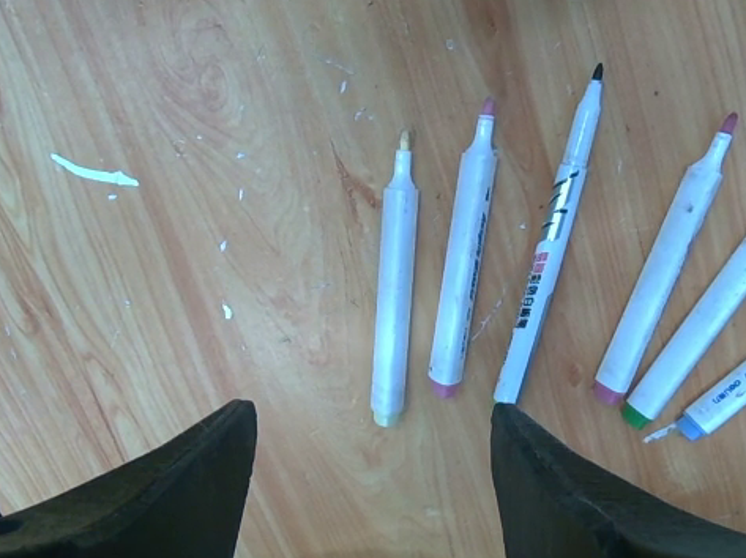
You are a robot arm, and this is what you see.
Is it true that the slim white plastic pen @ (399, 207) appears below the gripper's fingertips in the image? no
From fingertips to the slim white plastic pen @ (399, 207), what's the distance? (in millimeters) ~100 mm
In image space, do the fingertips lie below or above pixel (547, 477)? above
